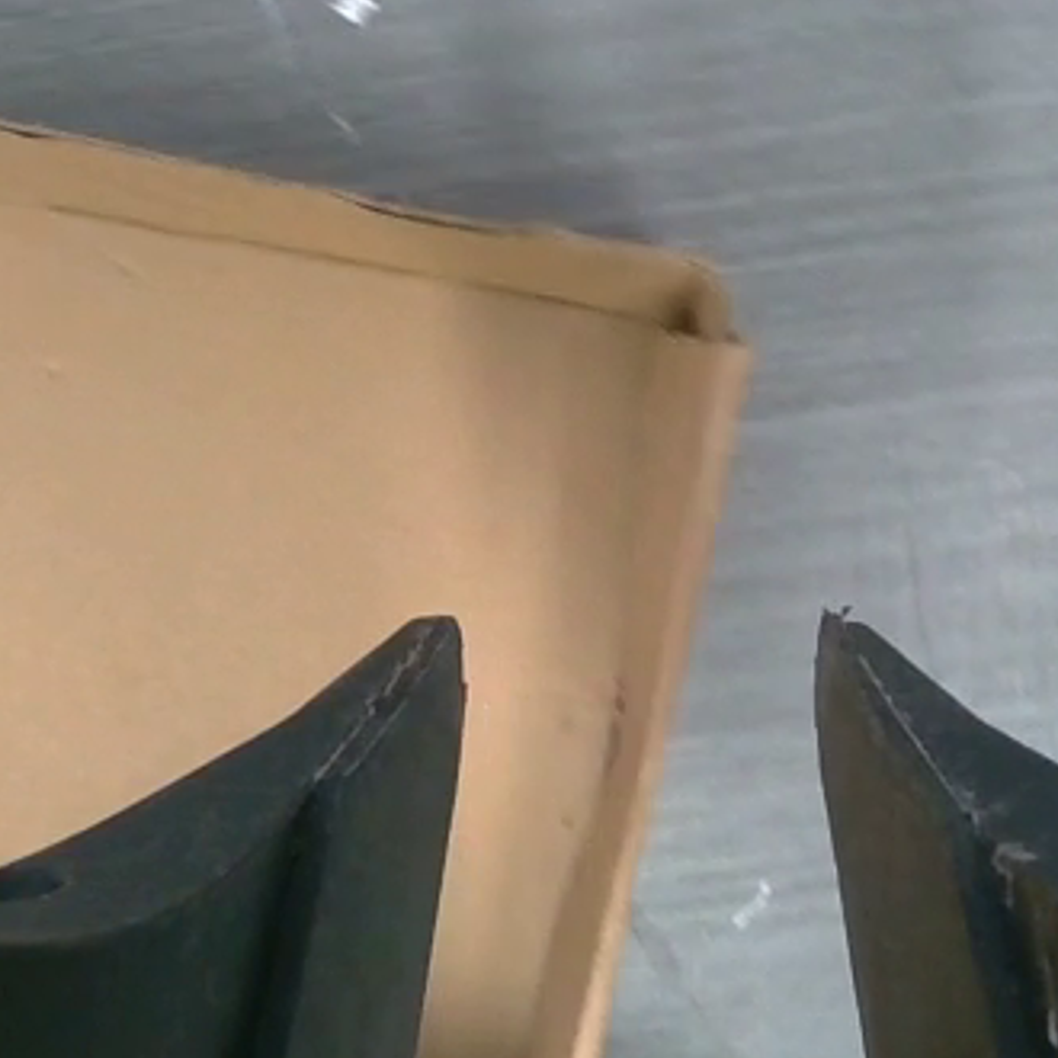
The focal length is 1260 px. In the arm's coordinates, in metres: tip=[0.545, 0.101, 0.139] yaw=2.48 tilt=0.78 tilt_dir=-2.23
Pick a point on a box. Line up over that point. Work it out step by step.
Box: at (62, 447)
Going straight down, the gripper lands at: (638, 518)
Offset right in the image ≈ -0.123 m
Offset up in the image ≈ 0.015 m
Image right, in the arm's axes = (cos(yaw), sin(yaw)) = (cos(2.48), sin(2.48)) = (-0.789, 0.614)
Image up, in the arm's axes = (-sin(yaw), cos(yaw)) = (-0.614, -0.789)
Move = offset right · image right + offset up · image up = -0.123 · (-0.789, 0.614) + 0.015 · (-0.614, -0.789) = (0.088, -0.087) m
New position = tip + move = (0.545, 0.101) + (0.088, -0.087) = (0.633, 0.014) m
Distance to move = √(0.088² + (-0.087)²) = 0.124 m
Lined up to begin with (within 0.02 m)? 0.124 ≥ 0.02, so no
